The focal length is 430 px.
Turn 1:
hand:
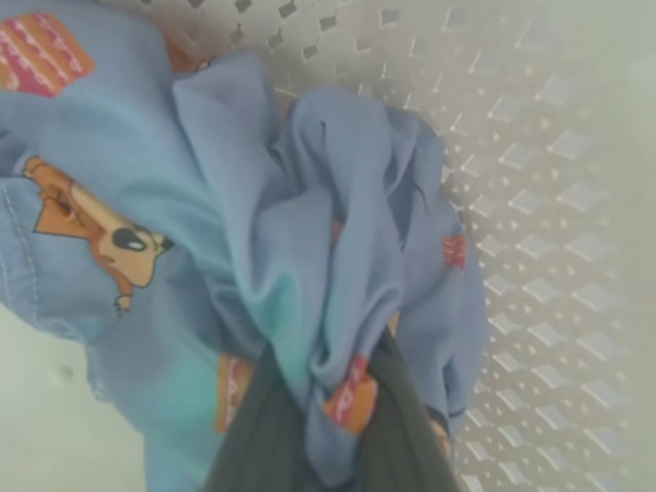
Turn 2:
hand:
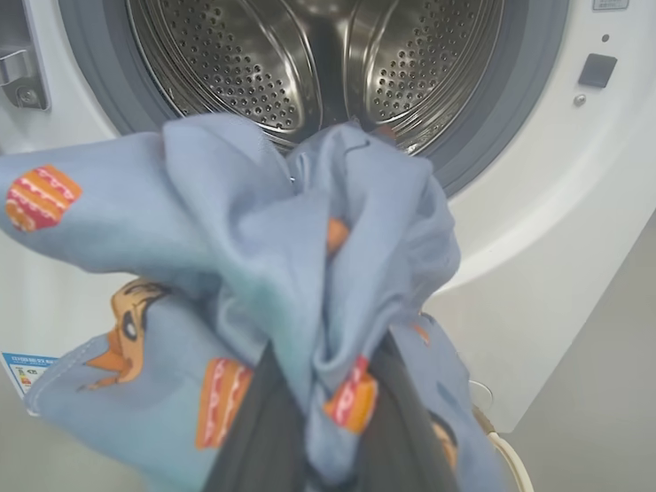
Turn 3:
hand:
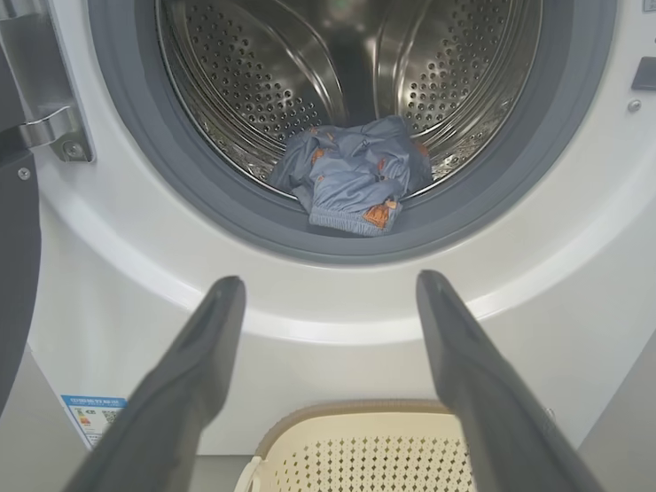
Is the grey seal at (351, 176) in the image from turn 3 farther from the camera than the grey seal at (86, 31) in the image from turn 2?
yes
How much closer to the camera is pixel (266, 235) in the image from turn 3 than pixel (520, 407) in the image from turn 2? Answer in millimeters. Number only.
161
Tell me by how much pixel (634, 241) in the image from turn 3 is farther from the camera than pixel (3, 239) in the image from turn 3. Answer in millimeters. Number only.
72
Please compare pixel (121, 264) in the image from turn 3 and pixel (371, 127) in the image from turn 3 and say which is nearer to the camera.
pixel (121, 264) in the image from turn 3
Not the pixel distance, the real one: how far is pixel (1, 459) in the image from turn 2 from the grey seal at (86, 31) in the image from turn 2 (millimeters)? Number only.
481
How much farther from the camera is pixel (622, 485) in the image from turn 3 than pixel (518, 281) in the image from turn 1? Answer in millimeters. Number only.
367
